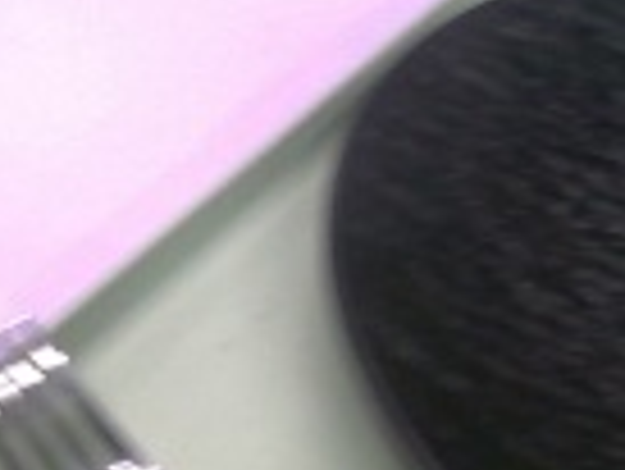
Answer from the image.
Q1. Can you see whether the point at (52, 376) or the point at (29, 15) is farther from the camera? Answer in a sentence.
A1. The point at (29, 15) sits farther back.

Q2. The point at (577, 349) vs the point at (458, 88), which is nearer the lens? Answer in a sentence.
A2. The point at (577, 349) is nearer.

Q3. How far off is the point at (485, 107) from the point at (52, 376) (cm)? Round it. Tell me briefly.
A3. Around 12 centimetres, point to point.

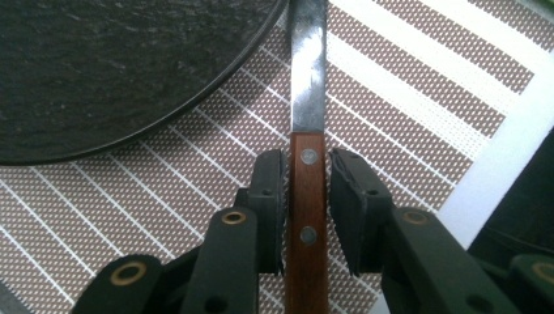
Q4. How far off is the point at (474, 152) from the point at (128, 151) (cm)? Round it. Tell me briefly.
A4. Around 14 centimetres, point to point.

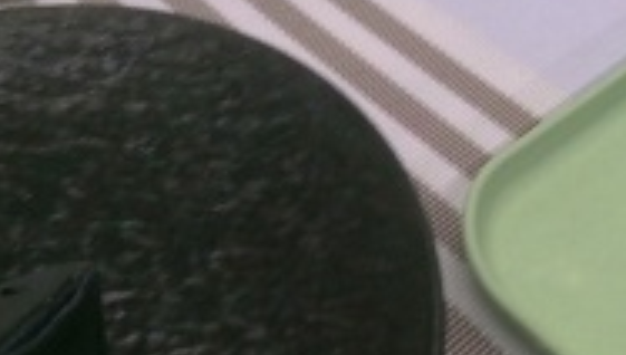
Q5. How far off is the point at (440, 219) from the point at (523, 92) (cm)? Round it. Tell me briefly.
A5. Around 6 centimetres, point to point.

